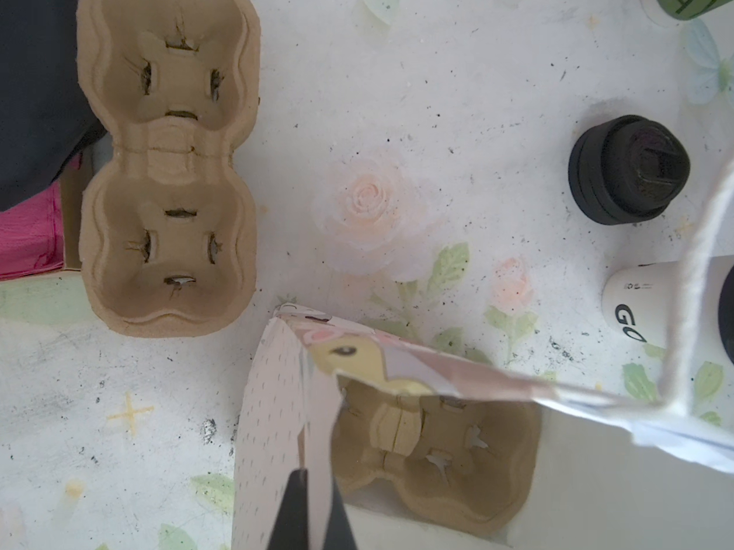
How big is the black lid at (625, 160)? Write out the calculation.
True size ≈ 8.6 cm
Opposite edges: (612, 120), (645, 220)
Size in pixels = √((645 - 612)² + (220 - 120)²) = 105 px
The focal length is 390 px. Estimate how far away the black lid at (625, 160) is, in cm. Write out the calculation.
Depth = focal length · true size / size in pixels = 390 · 8.6 / 105 = 31.9 cm
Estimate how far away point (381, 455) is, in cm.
29.5
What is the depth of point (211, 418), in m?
0.31
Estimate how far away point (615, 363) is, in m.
0.38
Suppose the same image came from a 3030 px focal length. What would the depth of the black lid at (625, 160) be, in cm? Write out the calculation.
Depth = focal length · true size / size in pixels = 3030 · 8.6 / 105 = 248.2 cm
